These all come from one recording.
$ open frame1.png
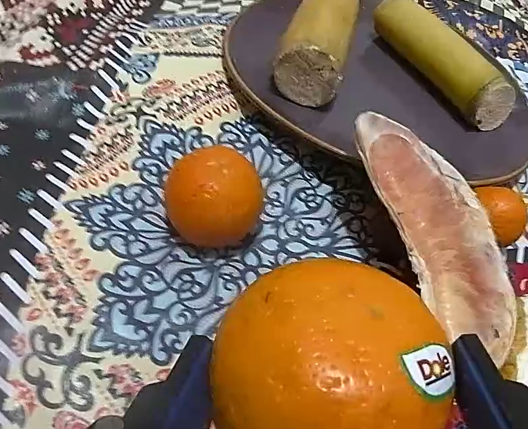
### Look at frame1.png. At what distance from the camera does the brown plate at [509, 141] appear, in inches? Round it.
~8 inches

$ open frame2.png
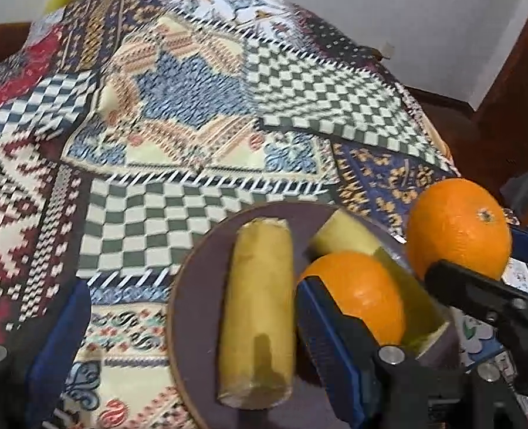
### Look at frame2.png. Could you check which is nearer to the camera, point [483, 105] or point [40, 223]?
point [40, 223]

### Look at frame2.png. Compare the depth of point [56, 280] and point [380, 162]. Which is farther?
point [380, 162]

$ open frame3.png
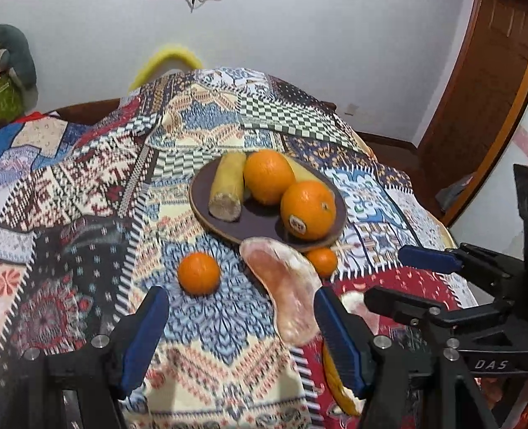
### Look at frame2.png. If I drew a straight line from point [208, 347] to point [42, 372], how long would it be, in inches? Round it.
~5 inches

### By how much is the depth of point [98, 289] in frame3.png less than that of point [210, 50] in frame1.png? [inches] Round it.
2 inches

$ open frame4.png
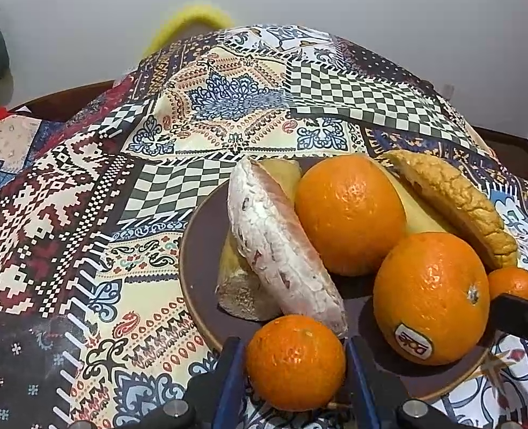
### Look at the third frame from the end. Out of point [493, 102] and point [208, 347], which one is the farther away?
point [493, 102]

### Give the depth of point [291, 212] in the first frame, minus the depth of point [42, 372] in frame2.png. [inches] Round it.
4 inches

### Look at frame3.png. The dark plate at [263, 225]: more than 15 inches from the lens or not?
no

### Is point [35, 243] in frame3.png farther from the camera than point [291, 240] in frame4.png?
yes

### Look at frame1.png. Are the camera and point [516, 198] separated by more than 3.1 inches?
yes

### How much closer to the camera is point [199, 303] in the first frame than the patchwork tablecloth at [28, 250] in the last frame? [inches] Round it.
1 inch

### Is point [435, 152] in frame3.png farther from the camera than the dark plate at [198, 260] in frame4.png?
yes

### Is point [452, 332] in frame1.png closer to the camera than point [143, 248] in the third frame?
yes

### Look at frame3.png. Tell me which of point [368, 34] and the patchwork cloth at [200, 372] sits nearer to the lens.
the patchwork cloth at [200, 372]

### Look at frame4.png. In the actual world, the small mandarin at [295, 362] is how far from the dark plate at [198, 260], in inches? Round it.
~4 inches

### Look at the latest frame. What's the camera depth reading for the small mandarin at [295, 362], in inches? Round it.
~4 inches

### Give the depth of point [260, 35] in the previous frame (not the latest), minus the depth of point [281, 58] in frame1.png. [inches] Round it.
40 inches

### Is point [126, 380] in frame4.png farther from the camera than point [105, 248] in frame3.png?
no

